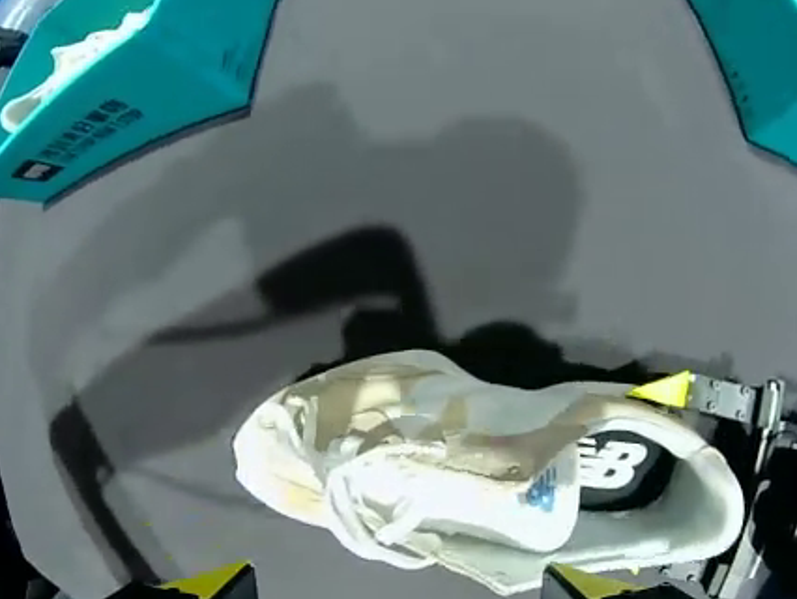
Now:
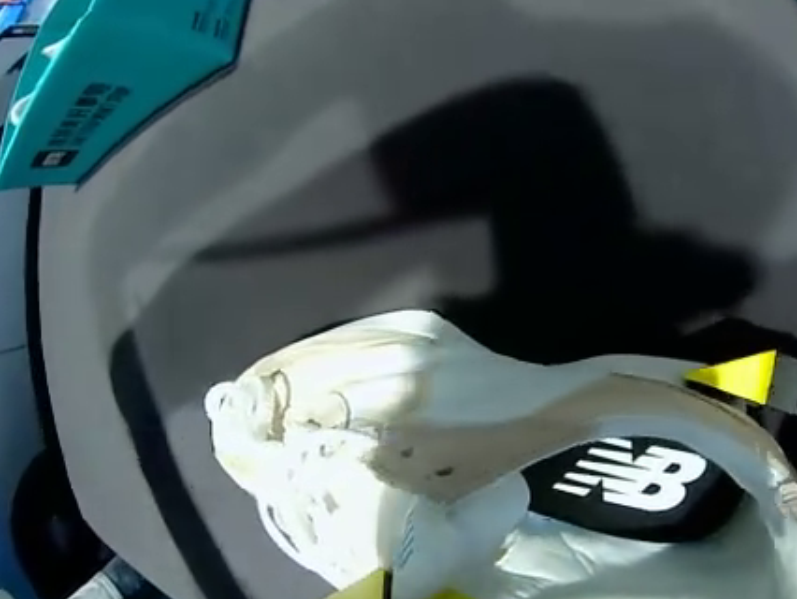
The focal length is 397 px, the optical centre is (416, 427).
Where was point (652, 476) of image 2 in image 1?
[609, 463]
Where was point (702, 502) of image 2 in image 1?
[646, 478]
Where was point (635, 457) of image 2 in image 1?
[597, 451]
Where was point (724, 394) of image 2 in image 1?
[655, 402]
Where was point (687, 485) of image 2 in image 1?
[635, 467]
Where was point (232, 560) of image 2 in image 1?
hidden
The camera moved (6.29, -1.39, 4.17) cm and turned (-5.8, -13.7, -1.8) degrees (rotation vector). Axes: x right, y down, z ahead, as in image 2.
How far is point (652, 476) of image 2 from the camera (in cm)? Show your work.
Same point in image 1: (609, 463)
Lens distortion: too large to triangulate
Depth ≈ 13.0 cm
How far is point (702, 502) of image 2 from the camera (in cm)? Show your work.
Same point in image 1: (646, 478)
Lens distortion: too large to triangulate
Depth ≈ 12.3 cm
